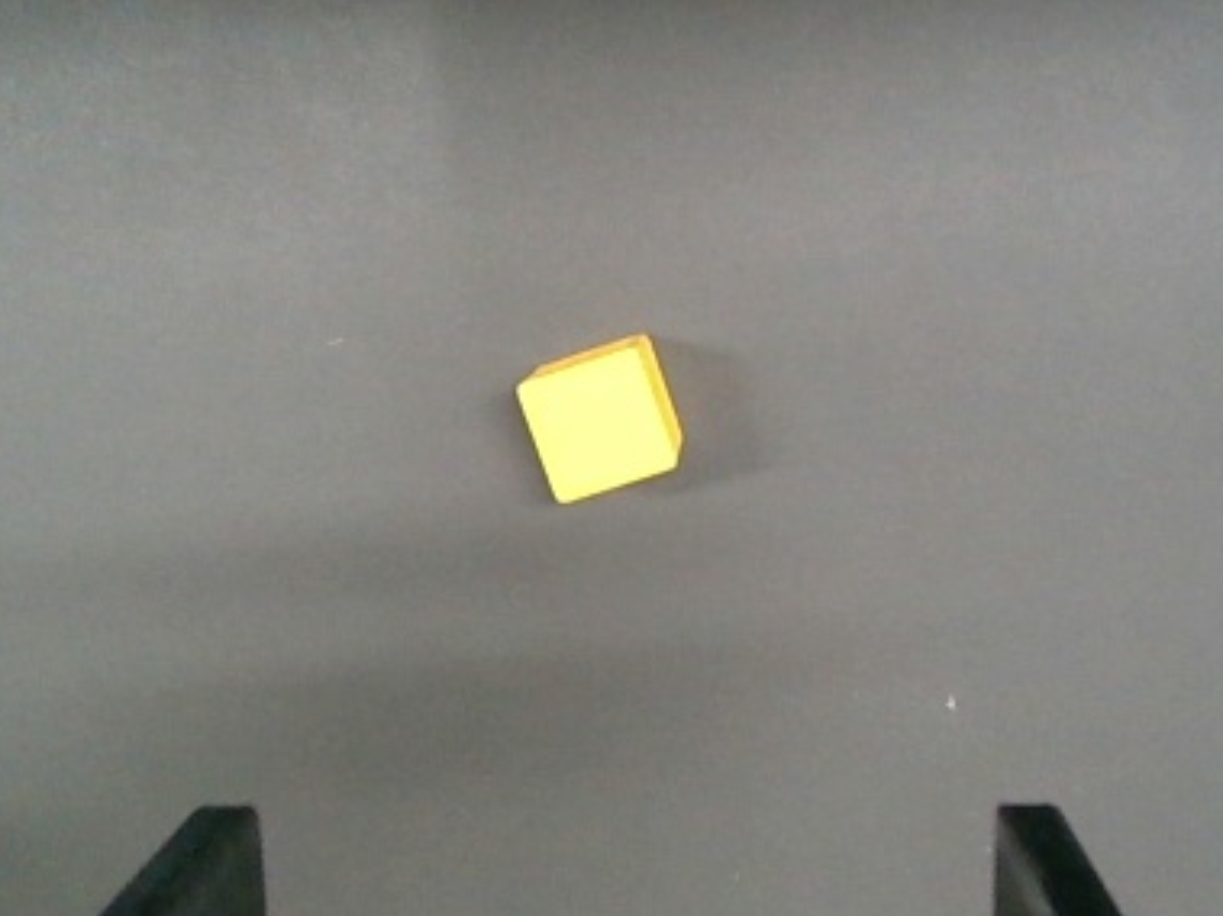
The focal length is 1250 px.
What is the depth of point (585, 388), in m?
0.486
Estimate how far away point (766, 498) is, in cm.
53.9
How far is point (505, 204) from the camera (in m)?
0.524
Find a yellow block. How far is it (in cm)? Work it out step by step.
Pixel: (595, 404)
Endpoints: (536, 441), (668, 397)
Span in pixels = √((668 - 536)² + (441 - 397)²) = 139 px
Physical span ≈ 5.4 cm
Depth = focal length × physical span / span in pixels = 1250 × 5.4 / 139 = 48.6 cm
